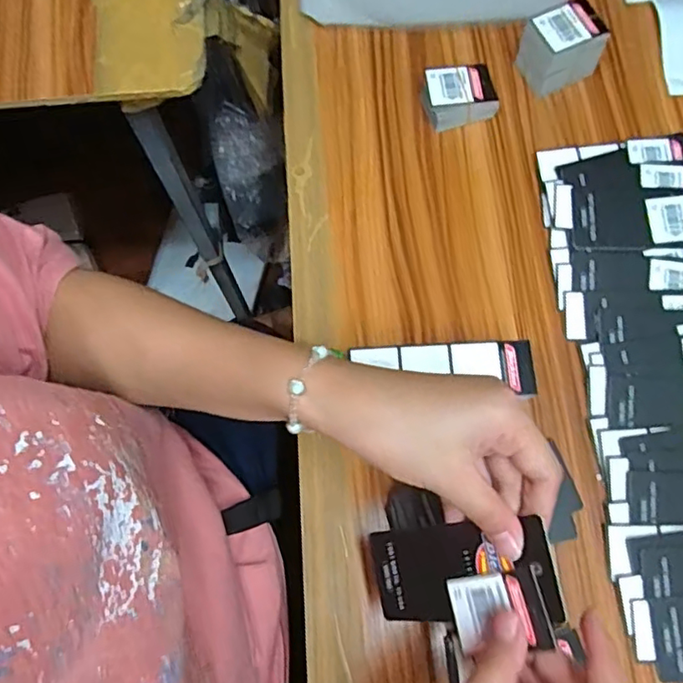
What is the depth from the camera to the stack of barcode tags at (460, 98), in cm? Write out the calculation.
Opposite edges: (422, 103), (494, 87)
Actual size across the line of sight: about 5.9 cm
Size in the image = sqrt((494 - 422)^2 + (103 - 87)^2) = 74 px
Focal length: about 580 px
Distance from the camera = focal length * actual size / size in the image = 580 * 5.9 / 74 = 46.2 cm
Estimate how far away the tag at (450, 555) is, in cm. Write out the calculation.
Opposite edges: (371, 580), (555, 566)
Actual size across the line of sight: about 9.6 cm
Size in the image = sqrt((555 - 371)^2 + (580 - 566)^2) = 185 px
Distance from the camera = focal length * actual size / size in the image = 580 * 9.6 / 185 = 30.1 cm
